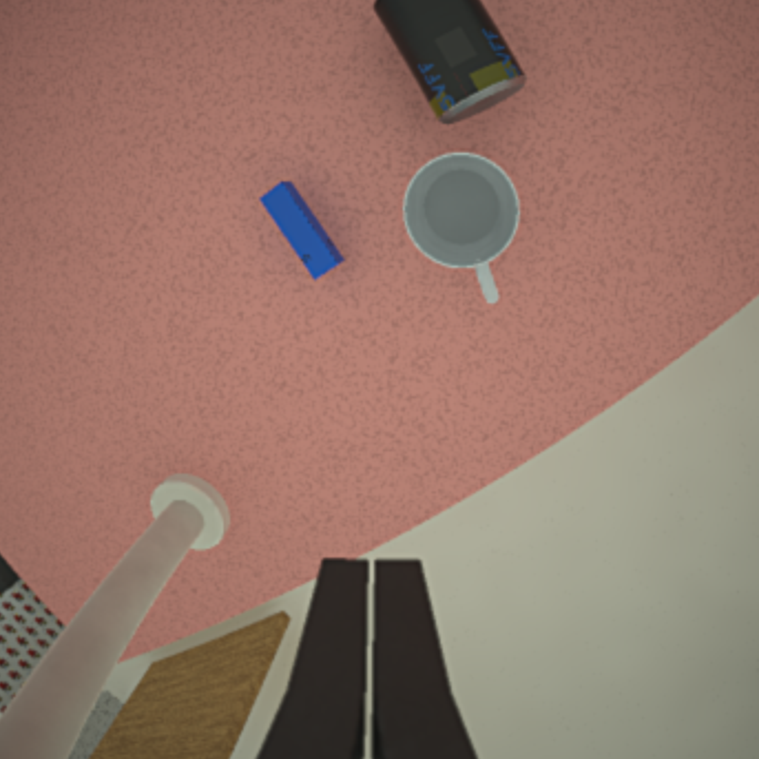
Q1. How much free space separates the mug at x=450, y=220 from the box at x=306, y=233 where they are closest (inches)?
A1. 3

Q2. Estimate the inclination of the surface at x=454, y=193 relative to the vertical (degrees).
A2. 90

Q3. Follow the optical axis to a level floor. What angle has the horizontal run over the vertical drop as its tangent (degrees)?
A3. 22

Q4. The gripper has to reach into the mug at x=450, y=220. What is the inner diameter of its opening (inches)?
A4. 3

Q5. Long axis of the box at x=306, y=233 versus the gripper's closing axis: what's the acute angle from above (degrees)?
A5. 55

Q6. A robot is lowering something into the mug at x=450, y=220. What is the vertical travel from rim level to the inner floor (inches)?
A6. 3

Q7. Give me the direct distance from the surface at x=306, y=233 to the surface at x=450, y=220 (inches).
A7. 5

